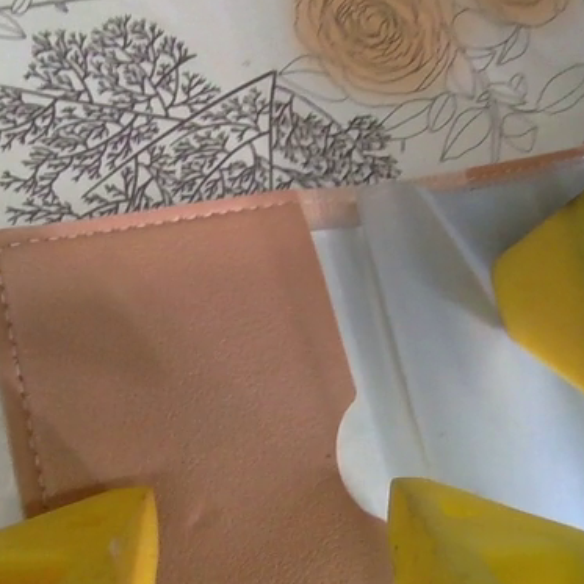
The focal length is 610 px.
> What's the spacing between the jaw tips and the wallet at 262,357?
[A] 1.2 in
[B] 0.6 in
[A]
